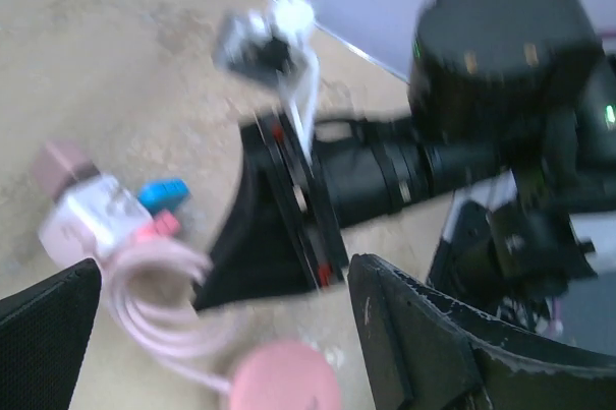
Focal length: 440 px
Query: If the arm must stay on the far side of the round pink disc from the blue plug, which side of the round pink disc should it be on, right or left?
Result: right
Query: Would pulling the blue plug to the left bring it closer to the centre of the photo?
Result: no
